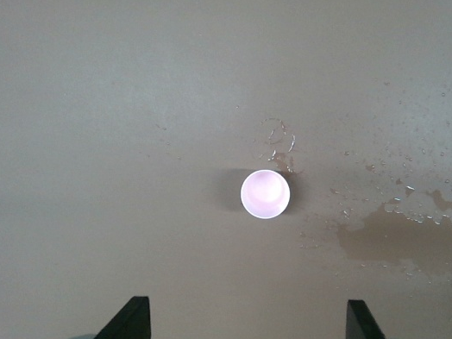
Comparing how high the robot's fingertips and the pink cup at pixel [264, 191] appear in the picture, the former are lower.
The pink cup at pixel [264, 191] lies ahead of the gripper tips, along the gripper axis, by 413mm.
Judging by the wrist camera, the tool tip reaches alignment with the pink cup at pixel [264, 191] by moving up.
